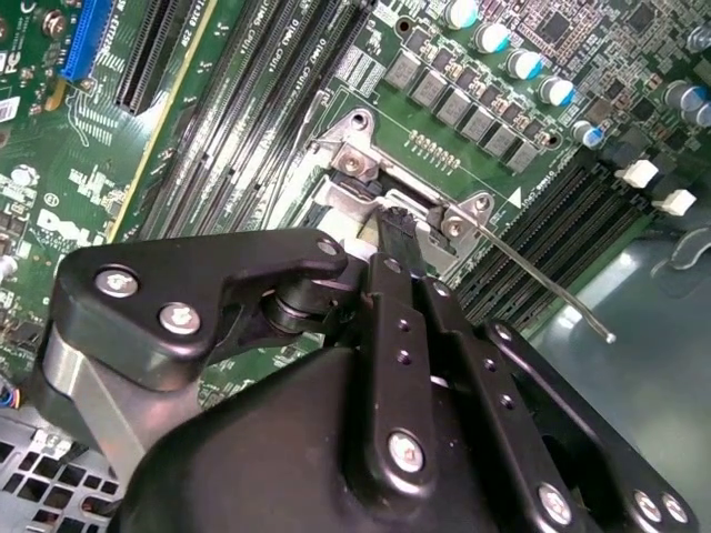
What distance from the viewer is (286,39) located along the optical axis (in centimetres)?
13.8

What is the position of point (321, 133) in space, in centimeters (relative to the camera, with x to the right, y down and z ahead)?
(-1.1, -4.5, 15.3)

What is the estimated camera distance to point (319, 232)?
0.121m

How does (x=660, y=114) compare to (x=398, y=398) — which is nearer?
(x=398, y=398)

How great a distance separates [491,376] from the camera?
90 mm

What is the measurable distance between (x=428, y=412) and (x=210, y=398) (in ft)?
0.564

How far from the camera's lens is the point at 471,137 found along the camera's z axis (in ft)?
0.485

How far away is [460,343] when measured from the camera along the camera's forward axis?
0.325ft

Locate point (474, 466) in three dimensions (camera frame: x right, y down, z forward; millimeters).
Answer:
(21, 36, 77)

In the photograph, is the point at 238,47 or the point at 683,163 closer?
the point at 238,47

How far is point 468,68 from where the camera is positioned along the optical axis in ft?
0.467

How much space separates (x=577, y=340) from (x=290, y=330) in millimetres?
133

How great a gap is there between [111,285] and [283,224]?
0.102 m

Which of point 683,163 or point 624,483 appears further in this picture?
point 683,163

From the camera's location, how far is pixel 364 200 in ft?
0.509

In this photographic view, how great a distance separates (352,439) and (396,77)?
11.3 cm

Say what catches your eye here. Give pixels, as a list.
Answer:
- thin lever [549, 282]

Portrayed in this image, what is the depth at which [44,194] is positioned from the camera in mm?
164
